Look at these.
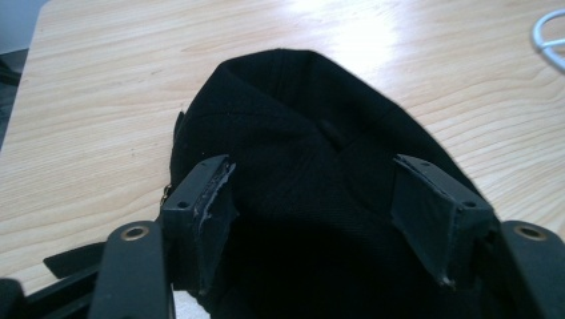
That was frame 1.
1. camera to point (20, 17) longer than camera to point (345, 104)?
yes
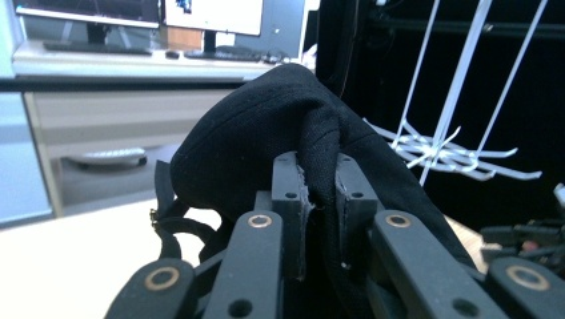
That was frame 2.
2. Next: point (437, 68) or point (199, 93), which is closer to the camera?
point (437, 68)
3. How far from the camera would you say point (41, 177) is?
1.191 m
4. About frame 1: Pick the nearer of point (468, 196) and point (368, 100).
point (468, 196)
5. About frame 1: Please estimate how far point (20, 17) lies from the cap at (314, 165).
1.313 m
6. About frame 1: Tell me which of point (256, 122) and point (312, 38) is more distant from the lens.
point (312, 38)
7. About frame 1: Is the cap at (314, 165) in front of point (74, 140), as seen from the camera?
yes
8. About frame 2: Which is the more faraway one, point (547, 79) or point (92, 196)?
point (92, 196)
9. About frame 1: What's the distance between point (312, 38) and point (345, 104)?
0.147 m
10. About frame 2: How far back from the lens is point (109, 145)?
1.341 m
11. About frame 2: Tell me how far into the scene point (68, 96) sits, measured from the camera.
1.178 m
